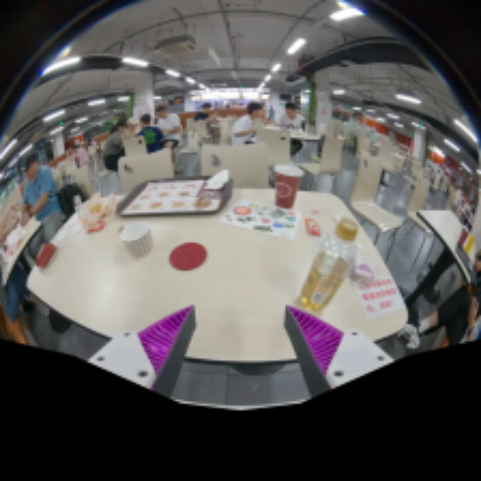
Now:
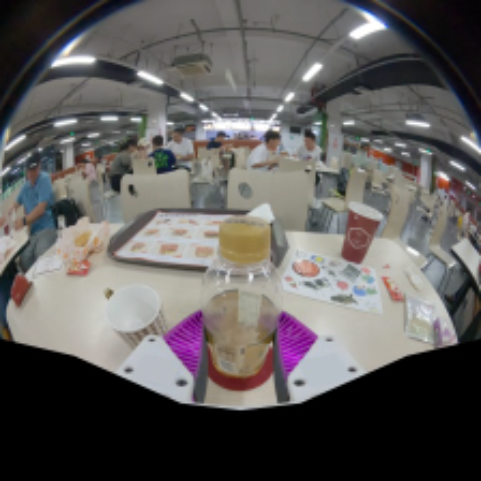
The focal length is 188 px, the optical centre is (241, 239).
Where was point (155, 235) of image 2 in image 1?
[147, 198]
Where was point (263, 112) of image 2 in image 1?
[252, 81]
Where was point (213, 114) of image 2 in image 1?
[201, 86]
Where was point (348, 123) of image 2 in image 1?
[339, 92]
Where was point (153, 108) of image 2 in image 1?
[140, 86]
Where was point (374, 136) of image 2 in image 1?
[366, 106]
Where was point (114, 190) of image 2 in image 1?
[108, 168]
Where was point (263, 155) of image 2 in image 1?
[246, 125]
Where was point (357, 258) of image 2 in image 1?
[284, 204]
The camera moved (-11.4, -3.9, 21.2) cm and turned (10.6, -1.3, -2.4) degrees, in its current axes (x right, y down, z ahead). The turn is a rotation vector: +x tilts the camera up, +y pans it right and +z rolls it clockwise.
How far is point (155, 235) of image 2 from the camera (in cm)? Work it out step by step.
Match in image 1: (147, 198)
Lens distortion: too large to triangulate
Depth: about 45.1 cm
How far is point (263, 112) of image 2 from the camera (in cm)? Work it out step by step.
Match in image 1: (252, 81)
Lens distortion: too large to triangulate
Depth: about 652.0 cm
